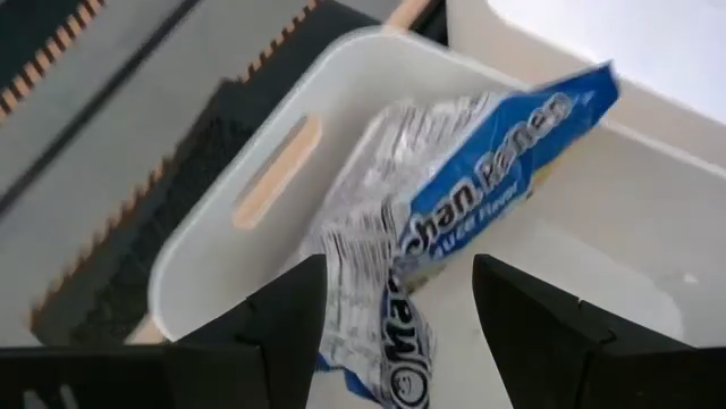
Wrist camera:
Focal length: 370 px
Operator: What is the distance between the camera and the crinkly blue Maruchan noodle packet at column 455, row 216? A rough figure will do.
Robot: 12 cm
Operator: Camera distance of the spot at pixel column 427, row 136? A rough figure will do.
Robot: 13 cm
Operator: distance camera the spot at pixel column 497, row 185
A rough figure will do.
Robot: 13 cm
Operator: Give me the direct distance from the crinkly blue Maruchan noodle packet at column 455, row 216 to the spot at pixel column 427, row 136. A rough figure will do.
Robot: 3 cm
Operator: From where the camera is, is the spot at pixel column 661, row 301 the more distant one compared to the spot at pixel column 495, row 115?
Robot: yes
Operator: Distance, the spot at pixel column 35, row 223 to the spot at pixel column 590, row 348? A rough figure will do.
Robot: 174 cm
